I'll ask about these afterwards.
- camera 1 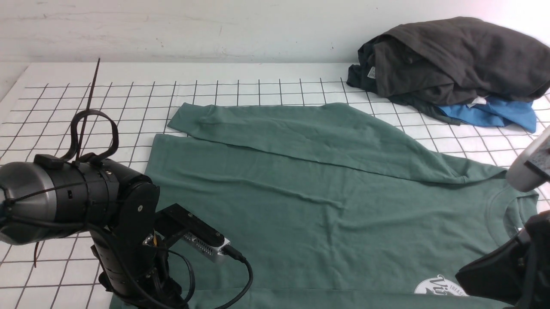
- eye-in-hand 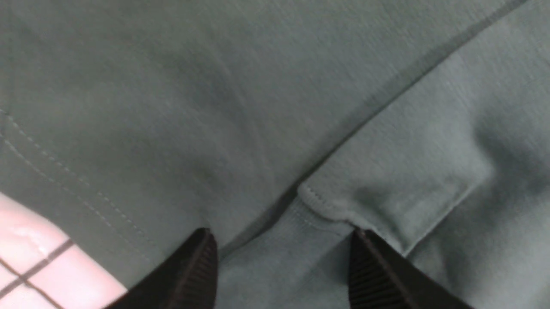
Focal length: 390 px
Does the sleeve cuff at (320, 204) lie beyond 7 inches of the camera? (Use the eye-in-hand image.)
no
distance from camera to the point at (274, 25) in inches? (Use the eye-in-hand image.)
4.0
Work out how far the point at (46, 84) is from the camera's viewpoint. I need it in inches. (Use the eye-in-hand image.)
4.2
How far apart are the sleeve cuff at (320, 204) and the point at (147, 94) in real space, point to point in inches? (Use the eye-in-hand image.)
2.3
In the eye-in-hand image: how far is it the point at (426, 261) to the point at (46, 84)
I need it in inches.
4.9
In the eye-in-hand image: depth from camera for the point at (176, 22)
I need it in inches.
3.9
